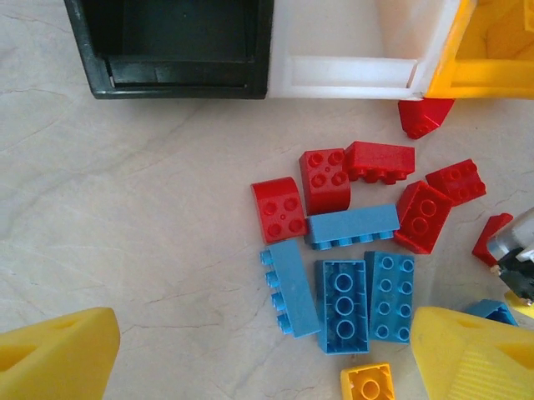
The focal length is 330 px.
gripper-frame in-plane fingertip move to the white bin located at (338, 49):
6.6 centimetres right, 6.7 centimetres up
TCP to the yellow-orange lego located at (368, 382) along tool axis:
7.9 centimetres
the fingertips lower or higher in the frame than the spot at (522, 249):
lower
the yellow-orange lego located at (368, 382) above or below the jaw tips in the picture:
below
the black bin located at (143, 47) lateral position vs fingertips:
9.5 centimetres left
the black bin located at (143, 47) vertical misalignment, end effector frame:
6.9 centimetres up
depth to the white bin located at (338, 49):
28.4 centimetres
